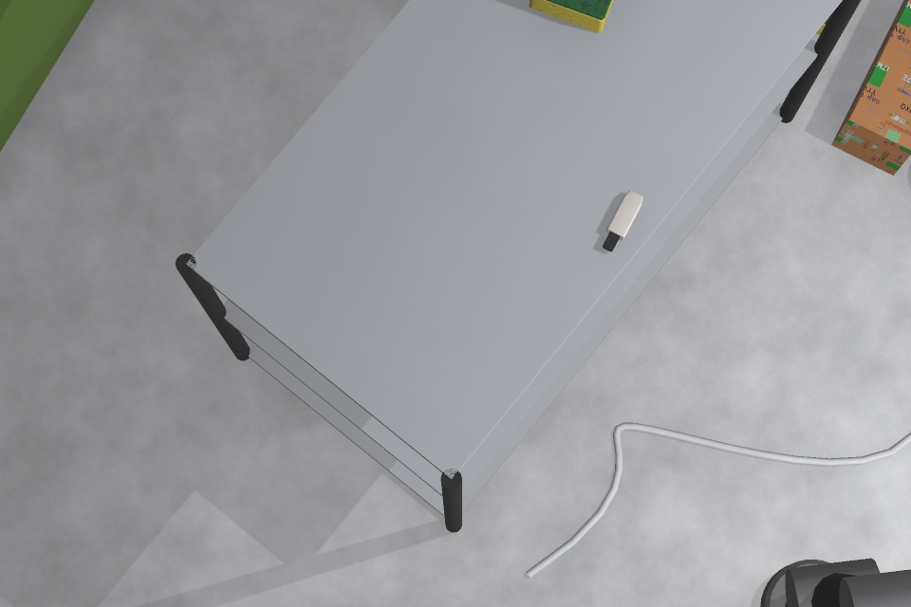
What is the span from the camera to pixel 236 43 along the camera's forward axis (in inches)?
80.94

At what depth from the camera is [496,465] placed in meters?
1.977

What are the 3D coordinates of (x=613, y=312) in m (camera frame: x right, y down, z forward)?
(0.141, 0.008, 2.000)

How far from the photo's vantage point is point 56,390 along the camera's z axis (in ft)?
6.564

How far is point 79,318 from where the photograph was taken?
6.601 ft

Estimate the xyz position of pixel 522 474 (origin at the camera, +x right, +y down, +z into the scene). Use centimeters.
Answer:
(5.9, 15.2, 198.6)

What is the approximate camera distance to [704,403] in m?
1.997

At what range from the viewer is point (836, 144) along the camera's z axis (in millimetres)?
2028

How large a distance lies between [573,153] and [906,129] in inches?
18.09

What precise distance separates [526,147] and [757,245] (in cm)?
47.5

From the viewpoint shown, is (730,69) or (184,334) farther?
(184,334)

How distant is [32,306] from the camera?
201.4 centimetres

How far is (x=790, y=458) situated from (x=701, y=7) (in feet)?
1.693

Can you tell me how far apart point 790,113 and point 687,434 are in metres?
0.303

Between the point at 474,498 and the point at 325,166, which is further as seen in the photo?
the point at 474,498

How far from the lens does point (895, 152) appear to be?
196.7 centimetres

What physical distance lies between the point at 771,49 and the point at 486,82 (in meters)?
0.208

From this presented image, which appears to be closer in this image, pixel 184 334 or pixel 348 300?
pixel 348 300

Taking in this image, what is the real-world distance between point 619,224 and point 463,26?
0.186 meters

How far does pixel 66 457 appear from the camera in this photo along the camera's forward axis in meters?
1.990

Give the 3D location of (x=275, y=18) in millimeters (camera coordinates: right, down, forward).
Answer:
(-166, -263, 2060)
